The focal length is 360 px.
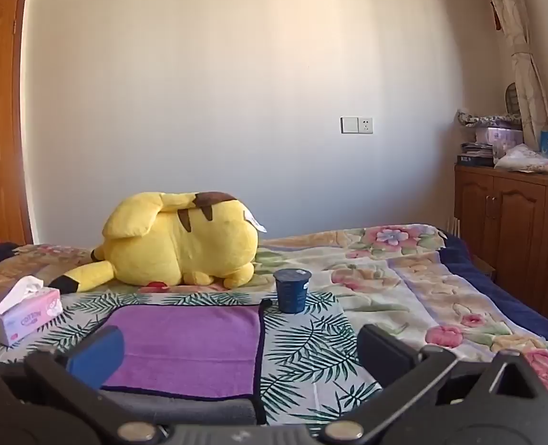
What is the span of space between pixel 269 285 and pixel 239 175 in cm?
111.2

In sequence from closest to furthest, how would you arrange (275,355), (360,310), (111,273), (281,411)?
(281,411) → (275,355) → (360,310) → (111,273)

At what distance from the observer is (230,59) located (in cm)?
172.0

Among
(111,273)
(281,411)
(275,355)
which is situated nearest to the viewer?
(281,411)

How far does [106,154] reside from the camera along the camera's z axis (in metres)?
1.800

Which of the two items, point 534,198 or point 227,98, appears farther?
point 227,98

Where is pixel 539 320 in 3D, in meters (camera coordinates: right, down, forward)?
(0.539, 0.181, 0.538)

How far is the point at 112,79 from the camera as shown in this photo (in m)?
1.718

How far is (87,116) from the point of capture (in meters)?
1.752

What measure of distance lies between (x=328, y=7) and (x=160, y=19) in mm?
923

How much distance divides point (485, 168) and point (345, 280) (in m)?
1.187

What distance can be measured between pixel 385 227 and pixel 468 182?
0.907 metres

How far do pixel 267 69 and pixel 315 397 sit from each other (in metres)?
1.686

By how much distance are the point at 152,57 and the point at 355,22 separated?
1.120m

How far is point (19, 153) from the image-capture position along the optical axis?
1694mm

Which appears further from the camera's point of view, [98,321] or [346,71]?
[346,71]

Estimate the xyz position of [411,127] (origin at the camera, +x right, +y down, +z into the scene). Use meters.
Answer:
(0.757, -0.525, 1.783)

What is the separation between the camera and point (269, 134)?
1798mm

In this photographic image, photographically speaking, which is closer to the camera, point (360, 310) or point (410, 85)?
point (360, 310)

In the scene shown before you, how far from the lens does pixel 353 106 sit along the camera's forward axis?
1.769 metres

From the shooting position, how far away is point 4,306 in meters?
0.452

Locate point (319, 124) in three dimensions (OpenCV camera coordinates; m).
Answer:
(0.240, -0.513, 1.788)

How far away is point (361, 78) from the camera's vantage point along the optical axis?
1.741 metres
